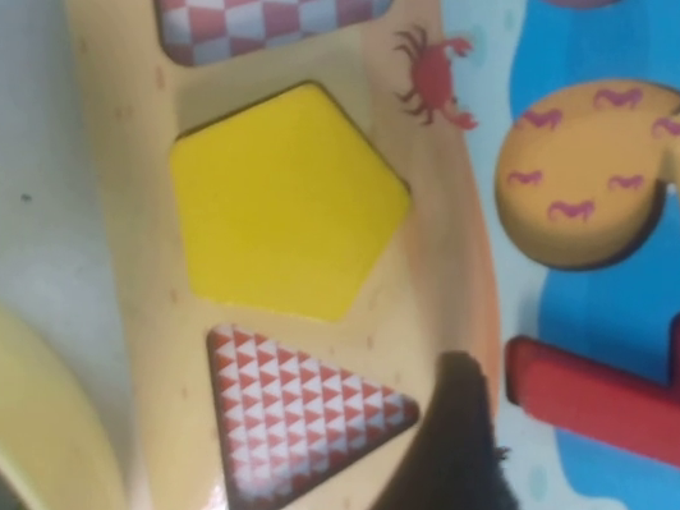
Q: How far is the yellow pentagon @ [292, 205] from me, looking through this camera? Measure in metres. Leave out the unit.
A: 0.115
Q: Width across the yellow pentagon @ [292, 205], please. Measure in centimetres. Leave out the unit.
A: 3.3
